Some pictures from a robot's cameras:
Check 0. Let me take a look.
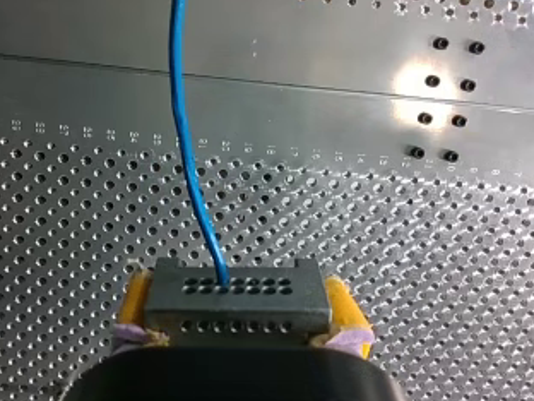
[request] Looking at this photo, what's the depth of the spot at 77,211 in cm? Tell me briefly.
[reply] The depth of the spot at 77,211 is 45.8 centimetres.
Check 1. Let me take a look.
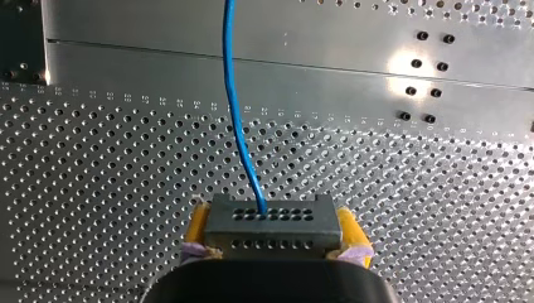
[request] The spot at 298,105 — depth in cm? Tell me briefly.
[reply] The spot at 298,105 is at a depth of 44.7 centimetres.
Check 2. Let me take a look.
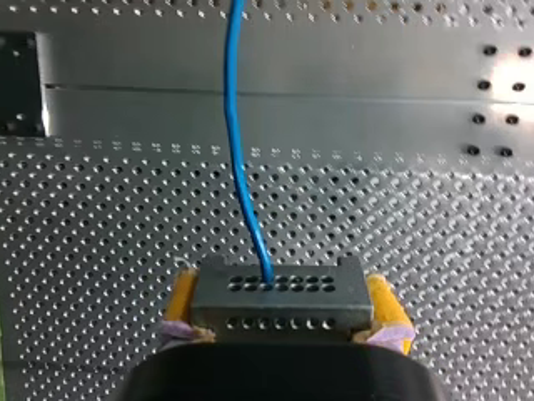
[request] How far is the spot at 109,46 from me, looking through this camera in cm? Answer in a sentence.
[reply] The spot at 109,46 has a depth from the camera of 48.1 centimetres.
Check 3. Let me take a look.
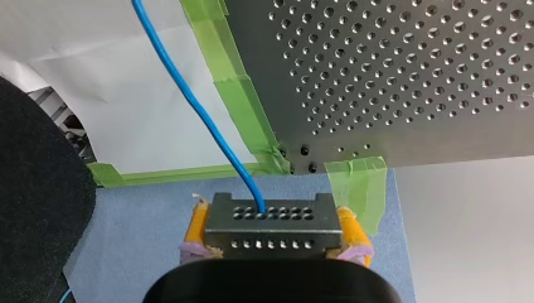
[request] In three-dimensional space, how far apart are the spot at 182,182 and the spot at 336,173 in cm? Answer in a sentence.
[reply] The real-world distance between the spot at 182,182 and the spot at 336,173 is approximately 29.4 centimetres.
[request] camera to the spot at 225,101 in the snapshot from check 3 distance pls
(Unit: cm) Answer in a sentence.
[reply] From where the picture was taken, the spot at 225,101 in the snapshot from check 3 is about 43.1 centimetres away.
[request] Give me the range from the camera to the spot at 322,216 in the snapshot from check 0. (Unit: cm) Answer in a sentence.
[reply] Measured from the camera, the spot at 322,216 in the snapshot from check 0 is 47.4 centimetres away.
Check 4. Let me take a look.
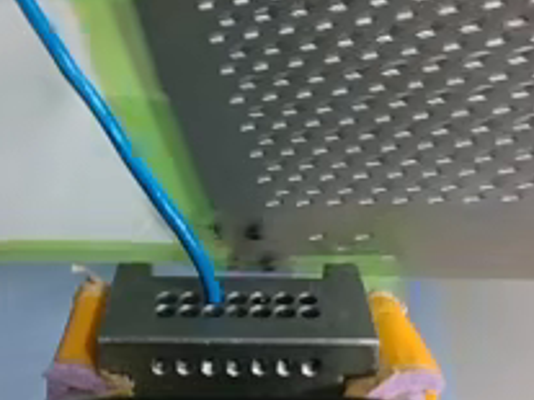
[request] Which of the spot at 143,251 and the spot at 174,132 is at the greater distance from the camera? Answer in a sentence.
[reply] Of the spot at 143,251 and the spot at 174,132, the more distant from the viewpoint is the spot at 143,251.
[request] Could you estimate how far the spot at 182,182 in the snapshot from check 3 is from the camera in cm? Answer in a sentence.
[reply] The distance between the camera and the spot at 182,182 in the snapshot from check 3 comes out to 65.2 centimetres.
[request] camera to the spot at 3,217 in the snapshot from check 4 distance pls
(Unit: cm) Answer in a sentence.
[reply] The spot at 3,217 in the snapshot from check 4 is at a depth of 59.1 centimetres.
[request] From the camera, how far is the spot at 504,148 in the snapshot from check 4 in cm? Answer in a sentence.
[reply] The camera is separated from the spot at 504,148 in the snapshot from check 4 by 41.8 centimetres.
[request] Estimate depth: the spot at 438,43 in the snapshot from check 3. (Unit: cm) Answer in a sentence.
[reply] The spot at 438,43 in the snapshot from check 3 is at a depth of 32.8 centimetres.
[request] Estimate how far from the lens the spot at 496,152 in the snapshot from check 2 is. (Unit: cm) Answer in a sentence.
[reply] The depth at the spot at 496,152 in the snapshot from check 2 is 47.1 centimetres.
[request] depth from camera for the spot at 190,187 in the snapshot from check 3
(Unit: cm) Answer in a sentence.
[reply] The distance between the lens and the spot at 190,187 in the snapshot from check 3 is 65.6 centimetres.
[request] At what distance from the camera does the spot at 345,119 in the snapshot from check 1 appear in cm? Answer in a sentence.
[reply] From the lens, the spot at 345,119 in the snapshot from check 1 is about 45.2 centimetres away.
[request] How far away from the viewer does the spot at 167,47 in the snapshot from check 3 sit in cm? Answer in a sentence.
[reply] Along the camera's viewing axis, the spot at 167,47 in the snapshot from check 3 is 40.0 centimetres out.
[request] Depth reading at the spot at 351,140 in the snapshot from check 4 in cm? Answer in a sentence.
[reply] Judging by eye, the spot at 351,140 in the snapshot from check 4 is 44.2 centimetres from the camera.
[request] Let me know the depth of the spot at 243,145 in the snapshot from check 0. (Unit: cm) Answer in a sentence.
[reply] The z-distance from the camera to the spot at 243,145 in the snapshot from check 0 is 45.0 centimetres.
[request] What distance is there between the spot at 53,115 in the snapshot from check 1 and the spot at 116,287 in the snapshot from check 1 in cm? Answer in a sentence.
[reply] The vector from the spot at 53,115 in the snapshot from check 1 to the spot at 116,287 in the snapshot from check 1 has a length of 24.2 centimetres.
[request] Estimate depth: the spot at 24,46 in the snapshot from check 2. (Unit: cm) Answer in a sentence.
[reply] The estimated depth of the spot at 24,46 in the snapshot from check 2 from the camera is 48.3 centimetres.
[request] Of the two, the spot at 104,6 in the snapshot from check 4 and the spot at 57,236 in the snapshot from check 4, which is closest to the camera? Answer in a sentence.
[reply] Between the spot at 104,6 in the snapshot from check 4 and the spot at 57,236 in the snapshot from check 4, the one more in the foreground is the spot at 104,6 in the snapshot from check 4.
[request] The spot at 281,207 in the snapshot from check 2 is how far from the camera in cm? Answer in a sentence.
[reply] Seen from the camera, the spot at 281,207 in the snapshot from check 2 lies at a depth of 51.1 centimetres.
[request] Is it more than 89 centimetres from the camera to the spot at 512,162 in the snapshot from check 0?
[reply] no
